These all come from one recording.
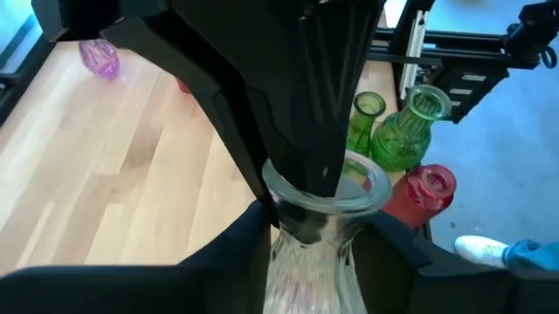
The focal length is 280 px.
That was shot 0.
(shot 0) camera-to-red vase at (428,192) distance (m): 0.278
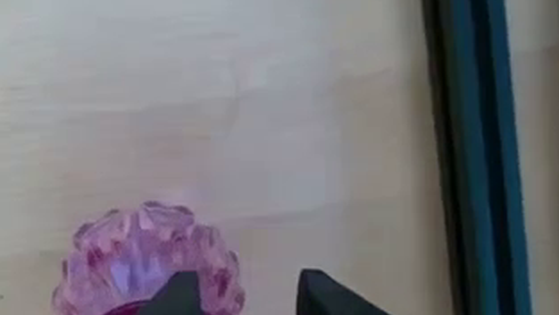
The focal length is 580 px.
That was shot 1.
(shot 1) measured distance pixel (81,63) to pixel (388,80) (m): 0.113
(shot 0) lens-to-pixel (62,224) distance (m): 0.423
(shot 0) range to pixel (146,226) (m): 0.423
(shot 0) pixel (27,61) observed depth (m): 0.546
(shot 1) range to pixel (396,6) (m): 0.227
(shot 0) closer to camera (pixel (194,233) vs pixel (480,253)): pixel (194,233)
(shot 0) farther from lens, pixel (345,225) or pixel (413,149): pixel (413,149)
